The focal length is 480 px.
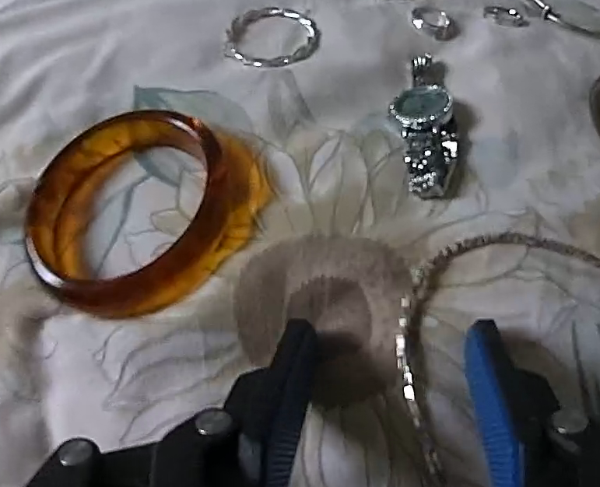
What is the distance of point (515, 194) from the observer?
0.145m

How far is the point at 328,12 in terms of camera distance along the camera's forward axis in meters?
0.198

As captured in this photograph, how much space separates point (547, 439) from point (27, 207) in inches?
6.52

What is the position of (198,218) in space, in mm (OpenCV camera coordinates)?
(-30, -7, 141)

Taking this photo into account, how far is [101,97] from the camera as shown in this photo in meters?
0.179

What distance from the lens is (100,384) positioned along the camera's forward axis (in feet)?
0.410

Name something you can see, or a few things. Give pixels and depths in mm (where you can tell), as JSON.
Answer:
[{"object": "watch", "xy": [431, 141], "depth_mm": 158}, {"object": "silver chain", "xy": [523, 241]}, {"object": "amber bangle", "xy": [128, 219]}]

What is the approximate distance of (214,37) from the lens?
0.193 m

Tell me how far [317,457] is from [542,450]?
59 mm

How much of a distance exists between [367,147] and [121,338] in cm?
10.0

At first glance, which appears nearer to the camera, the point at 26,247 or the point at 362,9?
the point at 26,247

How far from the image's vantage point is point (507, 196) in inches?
5.71

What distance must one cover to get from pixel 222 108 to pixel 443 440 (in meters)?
0.134

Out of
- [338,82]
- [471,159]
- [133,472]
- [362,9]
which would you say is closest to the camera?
[133,472]

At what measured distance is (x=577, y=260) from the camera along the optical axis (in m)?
0.130

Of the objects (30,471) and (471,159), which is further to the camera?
(471,159)

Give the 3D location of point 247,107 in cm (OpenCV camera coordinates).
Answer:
(-2.1, -4.9, 17.1)

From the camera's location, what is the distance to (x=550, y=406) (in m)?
0.079
